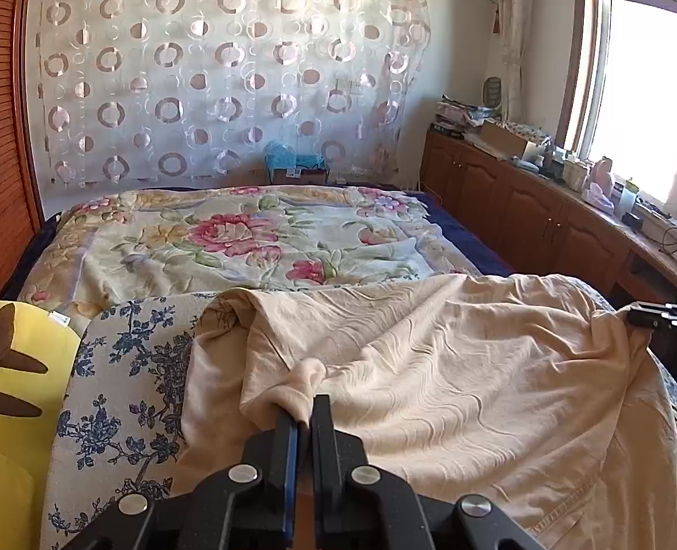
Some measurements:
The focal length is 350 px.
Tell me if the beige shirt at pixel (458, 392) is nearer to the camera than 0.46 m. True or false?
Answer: true
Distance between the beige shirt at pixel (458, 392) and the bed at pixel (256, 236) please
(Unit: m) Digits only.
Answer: 0.855
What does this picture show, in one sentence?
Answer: A black gripper holds a piece of beige cloth spread over a blue and white surface in a bedroom, with a bed, a wooden cabinet and a bright window behind it.
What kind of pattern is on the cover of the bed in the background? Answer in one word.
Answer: Floral
